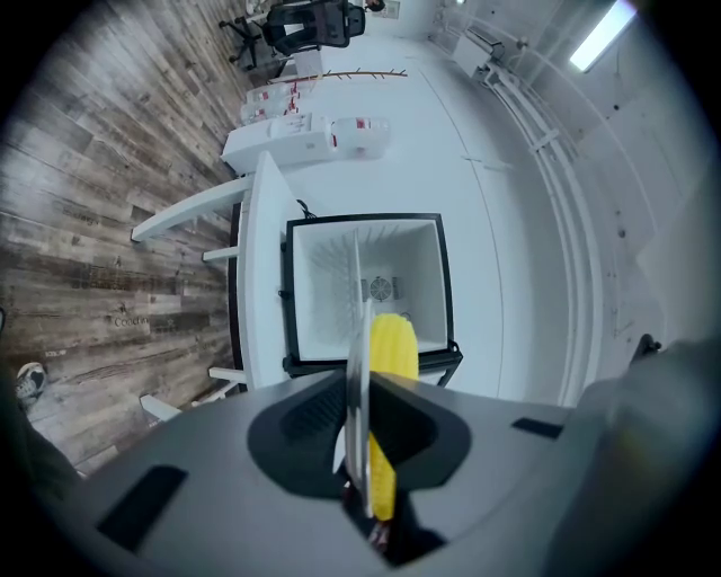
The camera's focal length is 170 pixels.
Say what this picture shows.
A wide-angle view from a gripper holding a yellow object over an open container with a white interior and dark rim.
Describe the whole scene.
A gripper with dark pads holds a yellow object in front of an open, white-lined container with a black rim on a white table. Clear bottle-like containers and a white box are further along, with an office chair in the background. The floor has wood-look planks, and pale pipes run along a white wall.
Out of the spot at 503,394 and the spot at 286,307, which is closer in?
The spot at 286,307
For the log: distance between the spot at 247,286 and the open small fridge @ 366,263?
17.6 inches
i need the depth for the point @ 261,283
14.1 inches
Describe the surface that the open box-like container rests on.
It rests on a plain white tabletop above a wood-look plank floor.
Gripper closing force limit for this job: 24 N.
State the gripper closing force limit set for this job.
24 N
Tell me the distance from the viewpoint to the open small fridge @ 366,263.
26.3 inches
